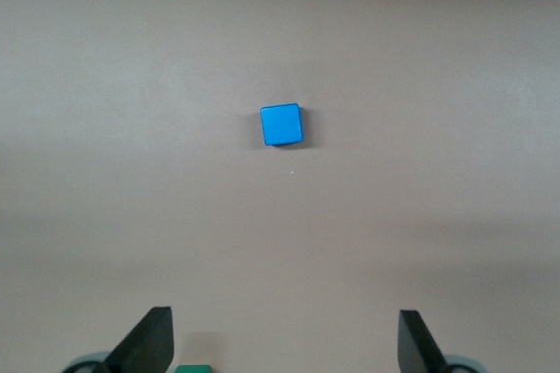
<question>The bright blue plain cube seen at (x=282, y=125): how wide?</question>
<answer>4.9 cm or so.</answer>
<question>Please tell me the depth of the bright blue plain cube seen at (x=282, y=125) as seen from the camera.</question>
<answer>Approximately 49.9 cm.</answer>
